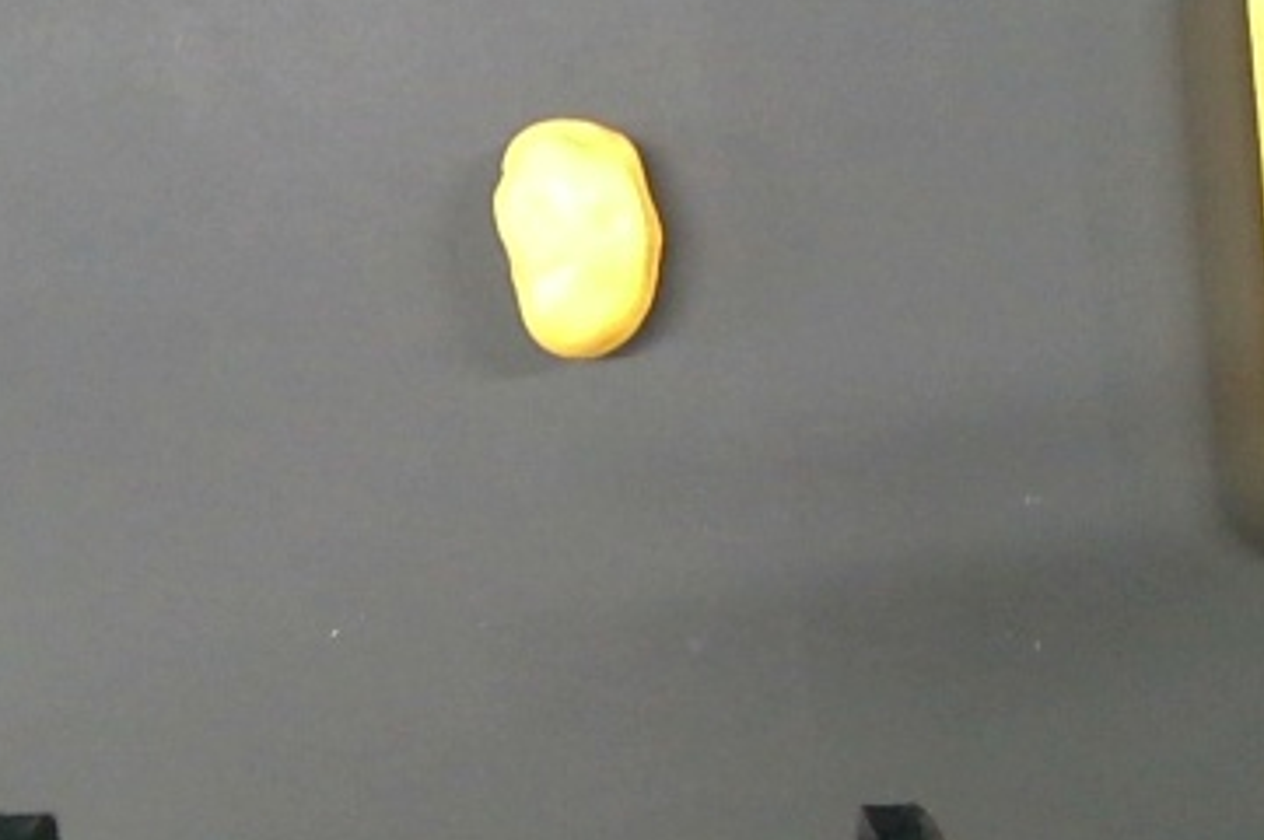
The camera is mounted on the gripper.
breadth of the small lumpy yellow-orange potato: 5.9 centimetres
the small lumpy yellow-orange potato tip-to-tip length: 9.3 centimetres
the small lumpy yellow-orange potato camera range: 51.5 centimetres
